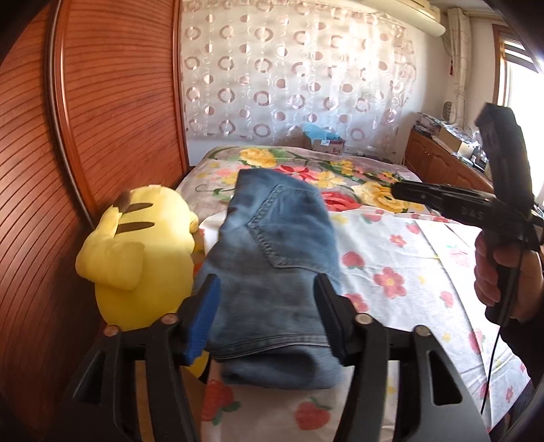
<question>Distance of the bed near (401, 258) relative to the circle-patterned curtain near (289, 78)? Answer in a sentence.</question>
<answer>The circle-patterned curtain near (289, 78) and the bed near (401, 258) are 1.796 m apart.</answer>
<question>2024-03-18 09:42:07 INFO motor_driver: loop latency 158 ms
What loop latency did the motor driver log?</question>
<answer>The motor driver logged a loop latency of 158 ms.</answer>
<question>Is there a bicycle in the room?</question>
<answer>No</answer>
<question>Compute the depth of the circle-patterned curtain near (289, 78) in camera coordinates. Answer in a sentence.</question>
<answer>The photo places the circle-patterned curtain near (289, 78) at a depth of 1.471 m.</answer>
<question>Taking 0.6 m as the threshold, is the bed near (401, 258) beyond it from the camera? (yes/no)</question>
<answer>no</answer>
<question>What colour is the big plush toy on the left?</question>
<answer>Yellow</answer>
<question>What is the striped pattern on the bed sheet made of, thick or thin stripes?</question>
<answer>The bed sheet isn't striped; it has a floral pattern.</answer>
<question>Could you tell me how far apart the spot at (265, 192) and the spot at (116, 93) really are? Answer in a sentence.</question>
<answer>From the spot at (265, 192) to the spot at (116, 93) it is 0.591 m.</answer>
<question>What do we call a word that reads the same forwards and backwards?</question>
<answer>A word that reads the same forwards and backwards is called a palindrome.</answer>
